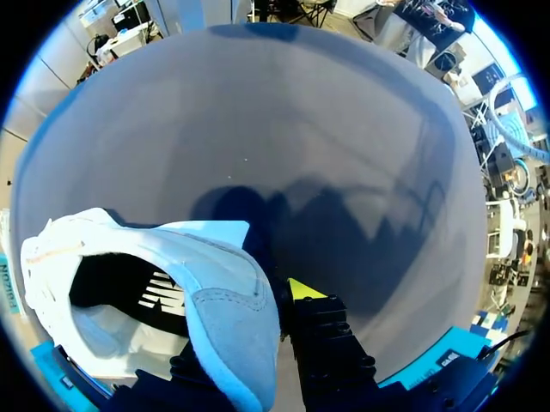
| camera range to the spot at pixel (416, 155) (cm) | 19 |
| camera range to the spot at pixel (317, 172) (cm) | 17 |
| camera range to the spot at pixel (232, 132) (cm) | 16 |
